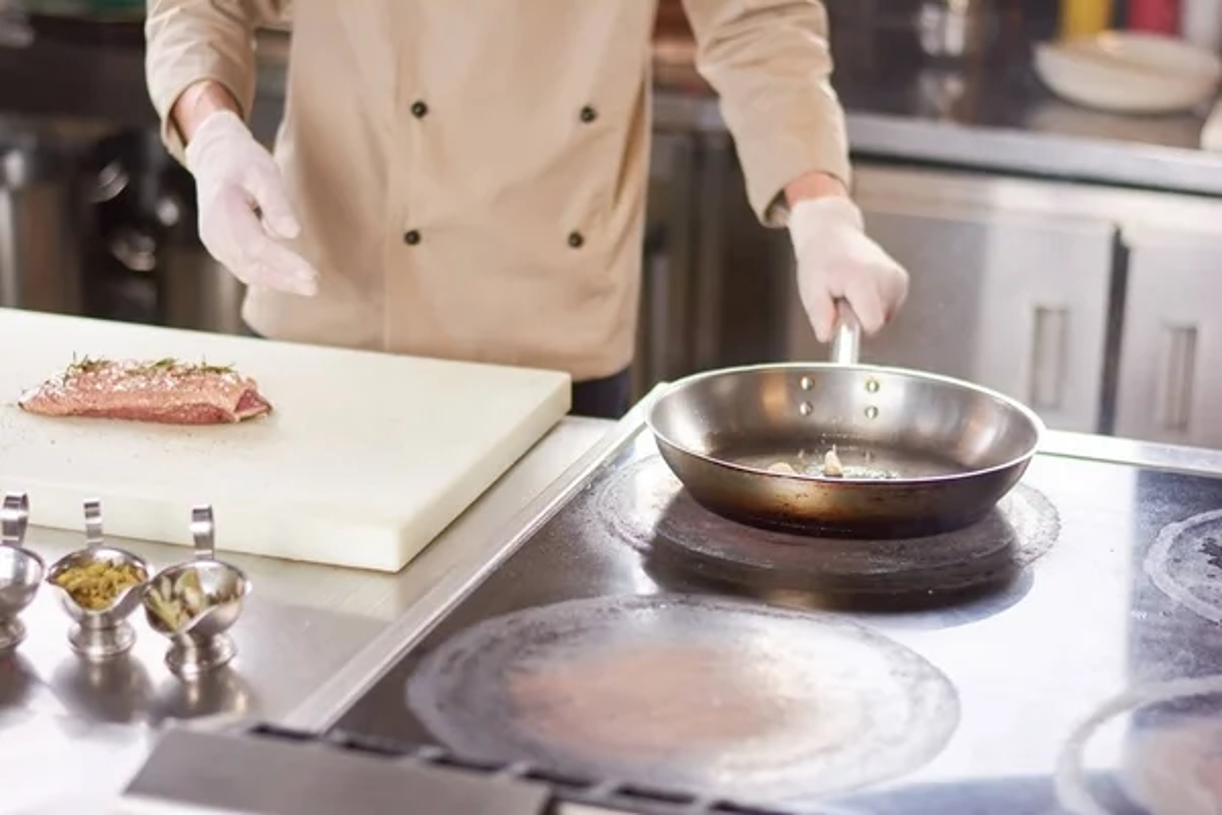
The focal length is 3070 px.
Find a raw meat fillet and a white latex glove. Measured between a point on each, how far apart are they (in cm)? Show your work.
Raw meat fillet: at (149, 392), depth ~ 224.6 cm
White latex glove: at (237, 202), depth ~ 234.4 cm
Gap in the image plane ~ 15.4 cm
Depth gap = 234.4 - 224.6 = 9.8 cm
Straight-line distance = sqrt(gap in the image plane**2 + depth gap**2) = sqrt(15.4**2 + 9.8**2) = 18.3 cm
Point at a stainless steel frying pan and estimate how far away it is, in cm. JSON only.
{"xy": [870, 437], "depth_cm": 224.5}
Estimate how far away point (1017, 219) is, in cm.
321.9
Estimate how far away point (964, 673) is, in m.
1.894
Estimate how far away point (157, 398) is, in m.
2.243
